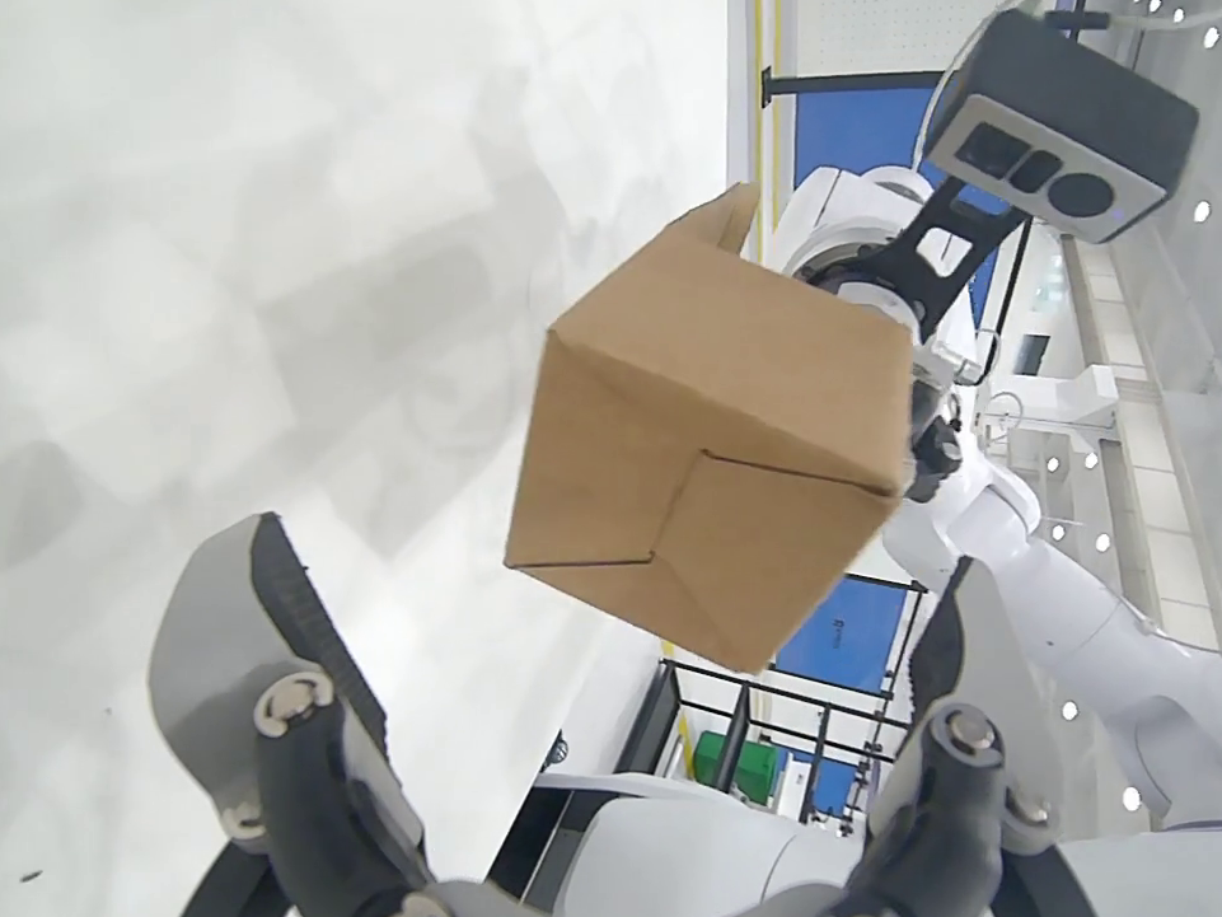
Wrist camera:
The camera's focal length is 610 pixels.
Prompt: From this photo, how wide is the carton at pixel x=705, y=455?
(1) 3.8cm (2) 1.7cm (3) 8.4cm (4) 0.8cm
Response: (3) 8.4cm

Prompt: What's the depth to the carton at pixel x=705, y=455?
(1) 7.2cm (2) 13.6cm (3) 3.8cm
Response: (2) 13.6cm

